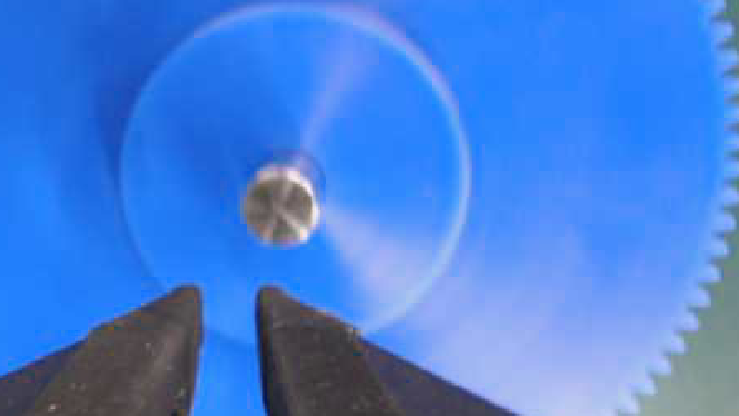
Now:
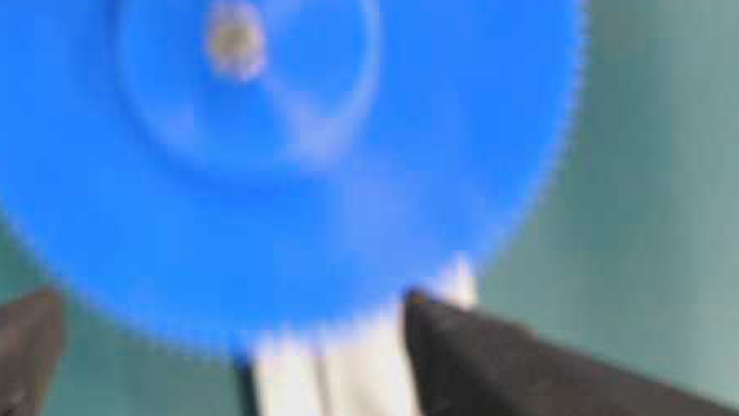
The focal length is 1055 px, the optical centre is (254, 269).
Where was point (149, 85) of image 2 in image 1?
[174, 237]
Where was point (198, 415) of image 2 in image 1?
out of view
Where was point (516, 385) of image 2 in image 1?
on the gripper
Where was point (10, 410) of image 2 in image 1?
on the gripper
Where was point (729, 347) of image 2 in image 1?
out of view
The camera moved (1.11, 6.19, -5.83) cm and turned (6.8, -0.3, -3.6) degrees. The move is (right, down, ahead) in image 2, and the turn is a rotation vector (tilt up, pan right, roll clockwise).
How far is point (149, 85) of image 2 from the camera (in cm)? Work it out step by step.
In image 1: (174, 237)
Lens distortion: small
Without the rotation = (174, 237) rotated by (-6.8, 0.3, 3.6) degrees = (178, 358)
Parallax in y = 358 - 85 = 273 px
Pixels from centre = 358 - 269 = 89 px
Depth = (focal length * move down - pixels from centre * move ahead) / parallax = (1055 * 6.19 - 89 * (-5.83)) / 273 = (6530.45 - (-518.87)) / 273 = 7049.32 / 273 = 25.8 cm
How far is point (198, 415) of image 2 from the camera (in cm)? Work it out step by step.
In image 1: out of view, so can't triangulate
Estimated depth: about 31.5 cm
